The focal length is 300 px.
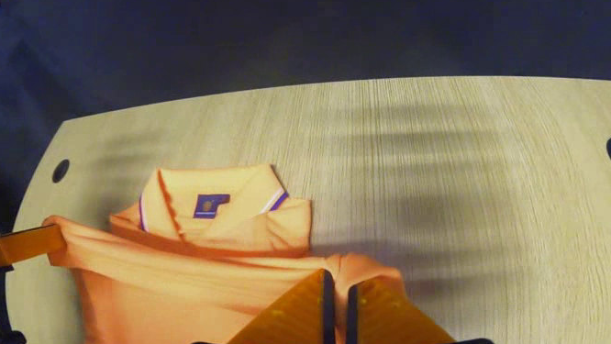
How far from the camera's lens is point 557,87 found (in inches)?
10.46

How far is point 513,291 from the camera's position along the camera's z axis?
0.564 feet

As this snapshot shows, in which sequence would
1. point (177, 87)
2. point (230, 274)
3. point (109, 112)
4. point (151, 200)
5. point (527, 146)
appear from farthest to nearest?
point (109, 112) → point (177, 87) → point (151, 200) → point (527, 146) → point (230, 274)

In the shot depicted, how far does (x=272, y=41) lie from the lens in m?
0.30

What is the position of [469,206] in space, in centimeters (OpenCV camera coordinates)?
(14.1, 3.7, 22.6)

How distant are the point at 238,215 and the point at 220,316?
107 mm

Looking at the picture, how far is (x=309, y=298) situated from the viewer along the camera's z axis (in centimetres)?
11.8

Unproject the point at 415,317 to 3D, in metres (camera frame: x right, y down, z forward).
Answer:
(0.041, 0.066, 0.097)

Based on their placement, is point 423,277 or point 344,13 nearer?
point 423,277

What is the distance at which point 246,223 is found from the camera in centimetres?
25.9

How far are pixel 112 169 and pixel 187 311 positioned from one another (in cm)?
27.1

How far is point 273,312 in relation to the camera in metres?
0.11

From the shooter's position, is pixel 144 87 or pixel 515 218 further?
pixel 144 87

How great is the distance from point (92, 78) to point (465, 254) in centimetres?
56.4

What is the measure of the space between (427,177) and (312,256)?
0.13 meters

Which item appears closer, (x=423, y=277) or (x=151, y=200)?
(x=423, y=277)

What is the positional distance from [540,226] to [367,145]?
193 millimetres

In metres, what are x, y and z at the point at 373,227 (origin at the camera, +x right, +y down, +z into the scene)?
(0.057, 0.054, 0.240)

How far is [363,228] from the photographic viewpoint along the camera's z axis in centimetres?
24.1

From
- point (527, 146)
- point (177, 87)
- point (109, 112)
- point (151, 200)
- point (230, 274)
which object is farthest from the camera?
point (109, 112)

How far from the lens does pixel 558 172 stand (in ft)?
0.70

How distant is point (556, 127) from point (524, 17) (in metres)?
0.14

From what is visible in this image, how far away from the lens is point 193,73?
14.09 inches
